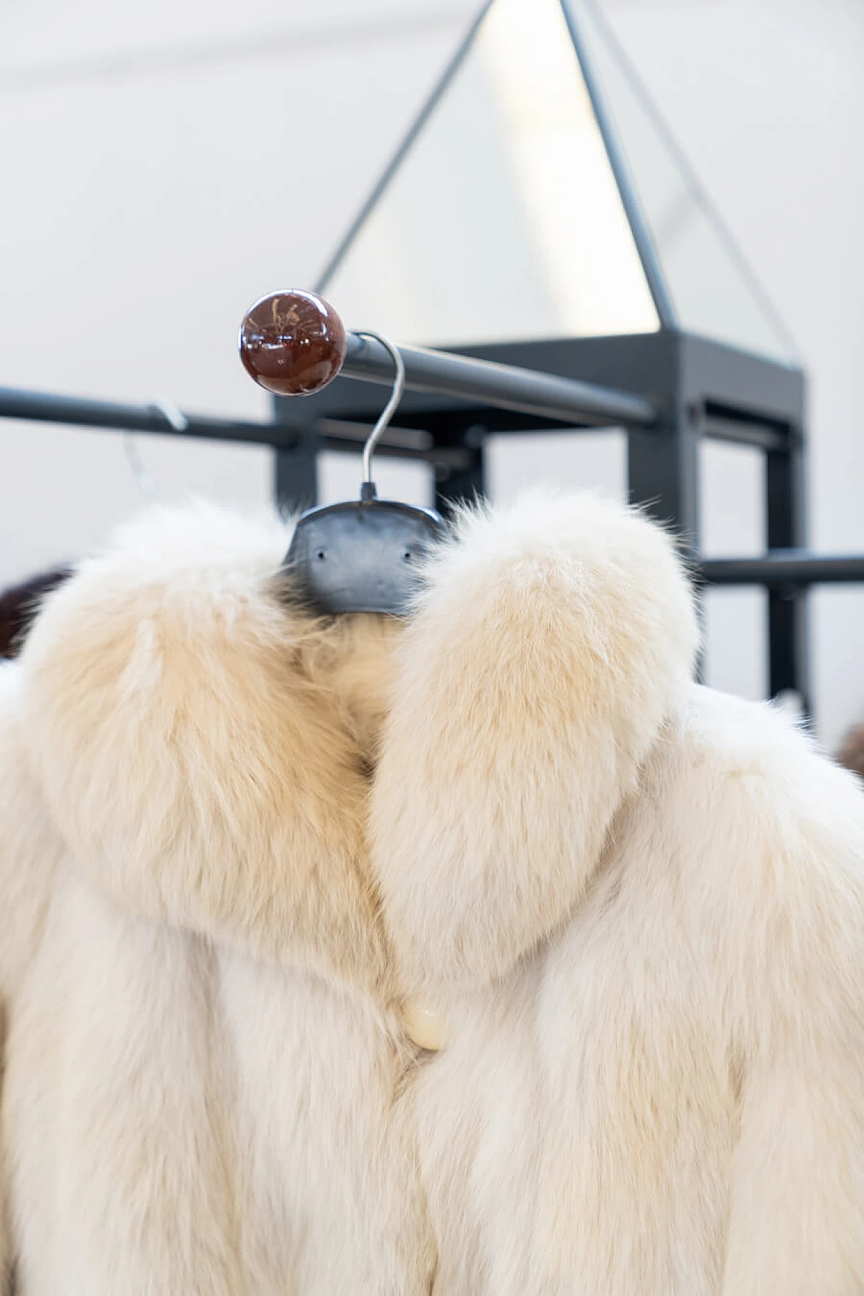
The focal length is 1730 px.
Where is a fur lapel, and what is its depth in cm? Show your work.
Pixel: (214, 740)
Opposite edges: (121, 534), (338, 981)
Size in the image = √((338 − 121)² + (981 − 534)²) = 497 px
Actual size ≈ 30.5 cm
Depth = focal length × actual size / size in the image = 1730 × 30.5 / 497 = 106.2 cm
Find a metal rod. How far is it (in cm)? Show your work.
Pixel: (497, 385)
Opposite edges: (345, 356), (655, 416)
Size in the image = √((655 − 345)² + (416 − 356)²) = 316 px
Actual size ≈ 21.4 cm
Depth = focal length × actual size / size in the image = 1730 × 21.4 / 316 = 117.2 cm
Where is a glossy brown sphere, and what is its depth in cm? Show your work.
Pixel: (291, 343)
Opposite edges: (246, 316), (338, 370)
Size in the image = √((338 − 246)² + (370 − 316)²) = 107 px
Actual size ≈ 5.8 cm
Depth = focal length × actual size / size in the image = 1730 × 5.8 / 107 = 93.8 cm
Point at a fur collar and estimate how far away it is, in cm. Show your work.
Pixel: (297, 719)
Opposite edges: (38, 761), (675, 698)
Size in the image = √((675 − 38)² + (761 − 698)²) = 640 px
Actual size ≈ 38.8 cm
Depth = focal length × actual size / size in the image = 1730 × 38.8 / 640 = 104.9 cm
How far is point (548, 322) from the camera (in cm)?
155.0
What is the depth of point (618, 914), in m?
1.02
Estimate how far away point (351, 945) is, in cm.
106.2
